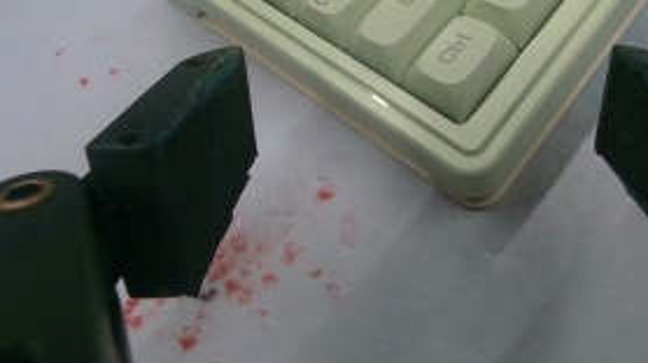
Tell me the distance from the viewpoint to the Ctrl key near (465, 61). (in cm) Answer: Approx. 11.3 cm.
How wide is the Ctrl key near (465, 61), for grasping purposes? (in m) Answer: Approx. 0.022 m.
